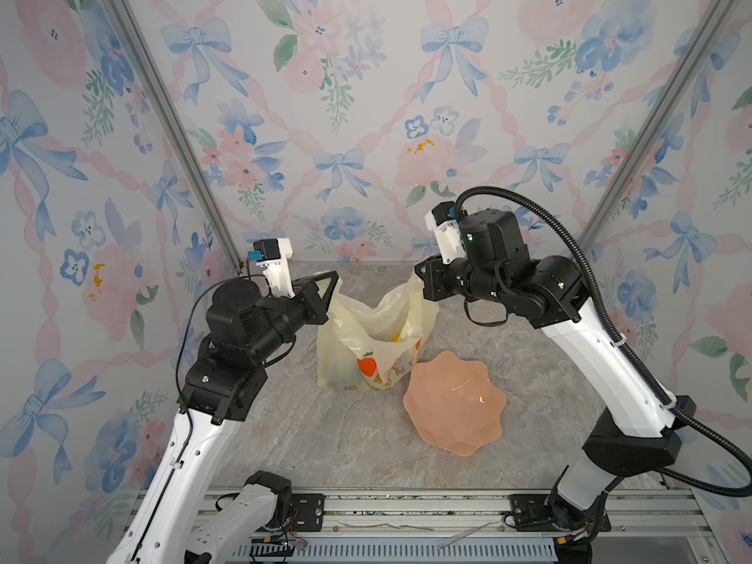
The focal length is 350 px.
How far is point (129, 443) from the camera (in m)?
0.745
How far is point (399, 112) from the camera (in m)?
0.902
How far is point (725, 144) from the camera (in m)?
0.722
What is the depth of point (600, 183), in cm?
105.1
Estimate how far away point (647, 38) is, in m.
0.774
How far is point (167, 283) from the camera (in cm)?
88.1
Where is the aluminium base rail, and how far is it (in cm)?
(361, 526), 74.4 cm
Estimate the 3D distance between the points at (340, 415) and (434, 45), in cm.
90.6
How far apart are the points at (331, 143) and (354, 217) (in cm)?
24.9
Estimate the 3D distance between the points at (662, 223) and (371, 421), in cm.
89.7
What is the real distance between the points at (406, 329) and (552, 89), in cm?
68.9
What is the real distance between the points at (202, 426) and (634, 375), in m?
0.513
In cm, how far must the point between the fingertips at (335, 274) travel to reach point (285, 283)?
10.9
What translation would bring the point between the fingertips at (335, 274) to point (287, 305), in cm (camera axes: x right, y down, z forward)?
-5.9, 5.3, -9.0
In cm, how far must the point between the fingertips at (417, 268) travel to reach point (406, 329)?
16.3
